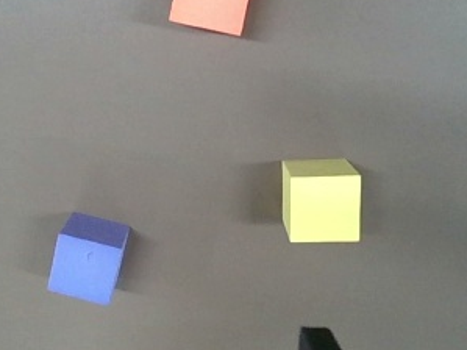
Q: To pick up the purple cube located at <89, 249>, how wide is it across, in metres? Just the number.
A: 0.061
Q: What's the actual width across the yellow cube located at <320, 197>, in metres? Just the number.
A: 0.065
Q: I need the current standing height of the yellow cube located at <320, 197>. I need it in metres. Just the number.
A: 0.063
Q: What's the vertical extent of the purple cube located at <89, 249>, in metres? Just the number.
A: 0.058
